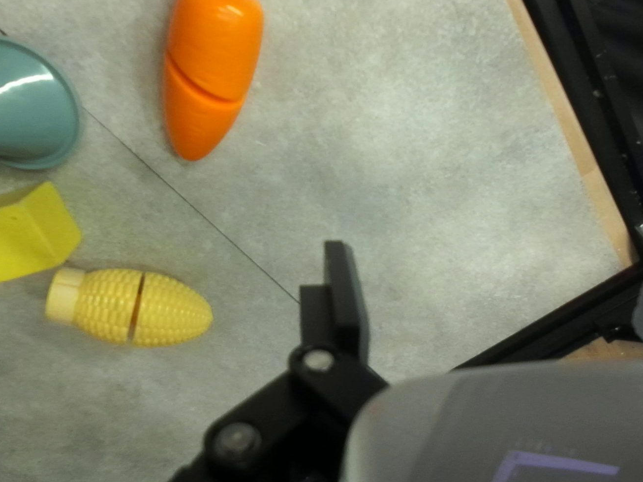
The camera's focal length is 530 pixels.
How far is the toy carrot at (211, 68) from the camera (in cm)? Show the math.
Actual size ~ 3.2 cm
Endpoints: (165, 62), (252, 75)
Size in the image = sqrt((252 - 165)**2 + (75 - 62)**2) = 88 px
Depth = focal length * actual size / size in the image = 530 * 3.2 / 88 = 19.3 cm
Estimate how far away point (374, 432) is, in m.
0.07
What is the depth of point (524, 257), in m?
0.30
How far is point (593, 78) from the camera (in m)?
0.25
